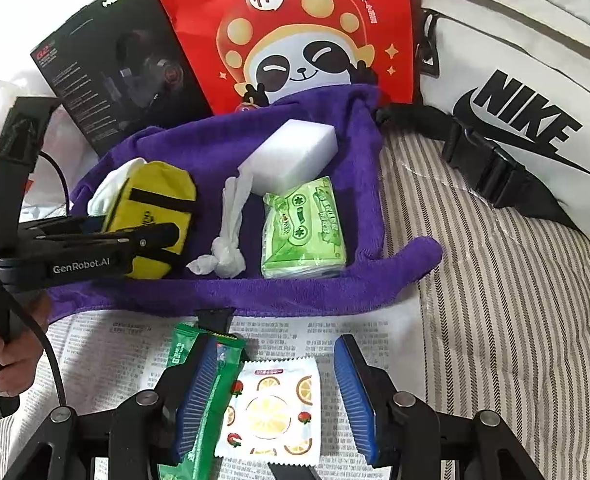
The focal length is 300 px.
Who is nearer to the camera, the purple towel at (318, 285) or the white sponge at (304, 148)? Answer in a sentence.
Of the two, the purple towel at (318, 285) and the white sponge at (304, 148), the one nearest the camera is the purple towel.
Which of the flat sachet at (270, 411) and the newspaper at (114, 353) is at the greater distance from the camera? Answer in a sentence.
In terms of distance to the camera, between the flat sachet at (270, 411) and the newspaper at (114, 353) the larger belongs to the newspaper.
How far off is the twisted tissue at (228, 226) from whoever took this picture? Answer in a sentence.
Relative to the camera, the twisted tissue at (228, 226) sits at a depth of 21.6 centimetres.
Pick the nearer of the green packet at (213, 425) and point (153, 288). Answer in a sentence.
The nearer to the camera, of the green packet at (213, 425) and point (153, 288), is the green packet at (213, 425).
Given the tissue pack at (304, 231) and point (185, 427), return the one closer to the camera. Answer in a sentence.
Measured from the camera, the closer of the tissue pack at (304, 231) and point (185, 427) is point (185, 427).
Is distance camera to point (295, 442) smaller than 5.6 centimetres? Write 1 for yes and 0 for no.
0
